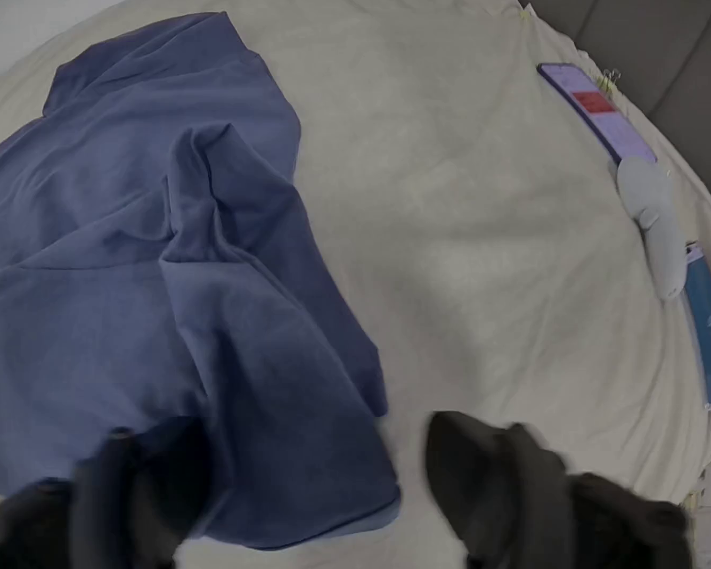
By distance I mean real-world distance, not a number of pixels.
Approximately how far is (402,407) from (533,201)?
148 mm

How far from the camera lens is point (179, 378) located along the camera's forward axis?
110 mm

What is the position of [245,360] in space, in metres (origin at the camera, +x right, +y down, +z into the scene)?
(-0.040, 0.029, 0.106)

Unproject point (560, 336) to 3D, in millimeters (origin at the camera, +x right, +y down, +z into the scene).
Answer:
(111, 28, 139)

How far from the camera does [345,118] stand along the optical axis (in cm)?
17.9

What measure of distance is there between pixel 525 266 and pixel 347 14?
323 mm

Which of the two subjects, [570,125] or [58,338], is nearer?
[58,338]

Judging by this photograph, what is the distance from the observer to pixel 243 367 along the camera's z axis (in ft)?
0.347

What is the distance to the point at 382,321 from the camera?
0.134 meters

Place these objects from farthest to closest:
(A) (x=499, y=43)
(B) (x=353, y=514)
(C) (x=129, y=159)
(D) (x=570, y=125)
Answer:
(A) (x=499, y=43) → (D) (x=570, y=125) → (C) (x=129, y=159) → (B) (x=353, y=514)

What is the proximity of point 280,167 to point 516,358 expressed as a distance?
158 millimetres

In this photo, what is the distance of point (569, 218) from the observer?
0.555 feet

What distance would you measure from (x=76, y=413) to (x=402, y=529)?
0.161m

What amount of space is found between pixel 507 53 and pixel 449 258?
0.955ft

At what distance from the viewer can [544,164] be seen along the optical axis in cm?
18.4

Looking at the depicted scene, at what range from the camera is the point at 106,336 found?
0.110 m

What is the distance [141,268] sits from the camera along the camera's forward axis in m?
0.123

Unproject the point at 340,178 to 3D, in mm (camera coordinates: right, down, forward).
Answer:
(-8, -58, 160)

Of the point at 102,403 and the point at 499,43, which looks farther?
the point at 499,43

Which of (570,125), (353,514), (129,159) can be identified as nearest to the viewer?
(353,514)

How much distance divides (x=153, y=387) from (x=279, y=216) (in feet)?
0.326

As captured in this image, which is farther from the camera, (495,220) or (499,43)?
(499,43)

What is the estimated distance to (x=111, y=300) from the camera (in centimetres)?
11.6
